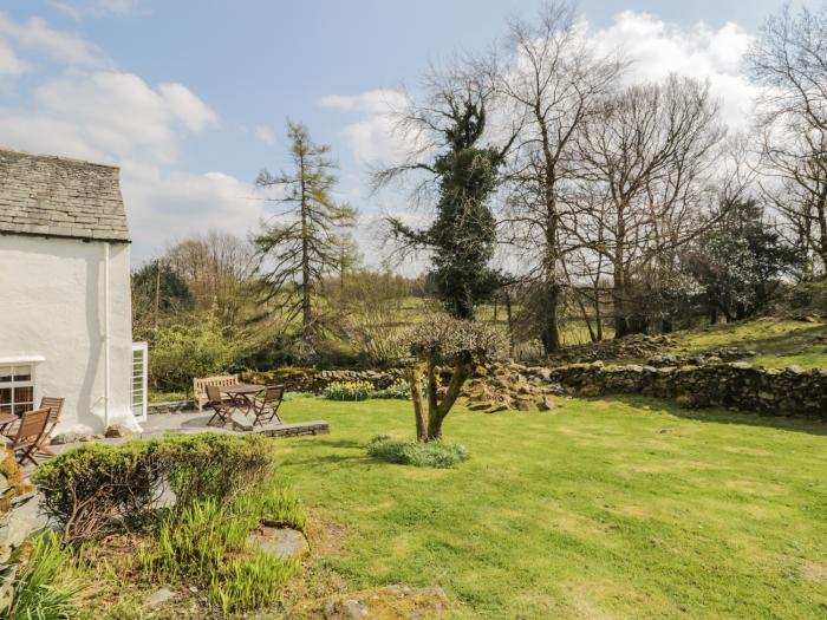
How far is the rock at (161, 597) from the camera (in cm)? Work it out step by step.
Edges: (147, 604), (175, 592)
Physical size ~ 23.9 cm
Apparent size = sqrt((175 - 147)**2 + (604 - 592)**2) = 30 px
Focal length ~ 460 px
Depth = focal length * physical size / apparent size = 460 * 23.9 / 30 = 366.5 cm
